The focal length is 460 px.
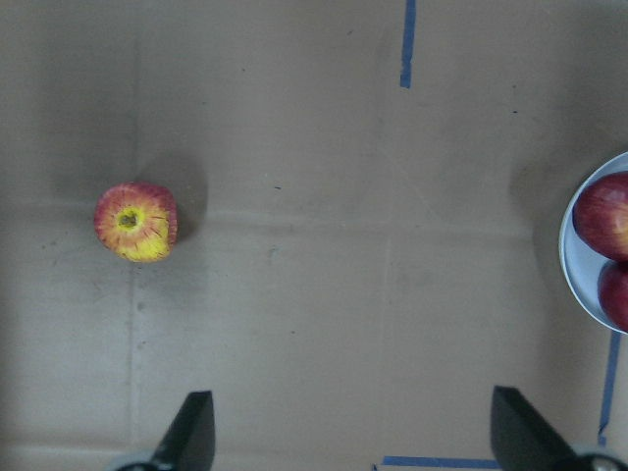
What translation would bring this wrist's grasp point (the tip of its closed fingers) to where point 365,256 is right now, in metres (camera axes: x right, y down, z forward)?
(0.036, -0.037, 0.284)

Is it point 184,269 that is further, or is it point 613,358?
point 613,358

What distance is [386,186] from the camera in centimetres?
43.9

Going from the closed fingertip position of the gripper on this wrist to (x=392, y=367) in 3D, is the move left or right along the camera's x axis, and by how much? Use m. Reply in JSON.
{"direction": "right", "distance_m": 0.064}

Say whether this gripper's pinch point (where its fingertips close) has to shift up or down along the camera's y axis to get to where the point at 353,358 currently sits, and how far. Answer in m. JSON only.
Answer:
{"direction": "down", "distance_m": 0.065}

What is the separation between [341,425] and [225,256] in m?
0.206

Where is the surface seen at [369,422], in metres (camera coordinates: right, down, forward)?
(0.054, 0.188, 0.460)

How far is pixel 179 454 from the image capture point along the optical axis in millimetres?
111

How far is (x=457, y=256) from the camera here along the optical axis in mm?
449

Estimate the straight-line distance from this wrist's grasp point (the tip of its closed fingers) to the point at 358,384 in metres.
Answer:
0.310

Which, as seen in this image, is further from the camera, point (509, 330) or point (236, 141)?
point (509, 330)

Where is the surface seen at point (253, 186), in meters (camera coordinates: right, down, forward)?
(-0.059, -0.046, 0.433)

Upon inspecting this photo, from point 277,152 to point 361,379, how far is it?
238 millimetres

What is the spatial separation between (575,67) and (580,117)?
1.89 inches

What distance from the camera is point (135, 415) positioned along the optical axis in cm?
44.7

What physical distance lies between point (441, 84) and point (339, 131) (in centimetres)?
10.7

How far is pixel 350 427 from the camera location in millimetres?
459

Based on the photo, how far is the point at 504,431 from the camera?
0.441 ft

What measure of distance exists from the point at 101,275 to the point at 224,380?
155mm

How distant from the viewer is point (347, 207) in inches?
17.29

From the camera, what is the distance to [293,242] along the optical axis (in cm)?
44.0

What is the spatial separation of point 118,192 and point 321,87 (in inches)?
8.02

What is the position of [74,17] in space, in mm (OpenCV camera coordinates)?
(-220, -198, 412)

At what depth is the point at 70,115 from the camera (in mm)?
419
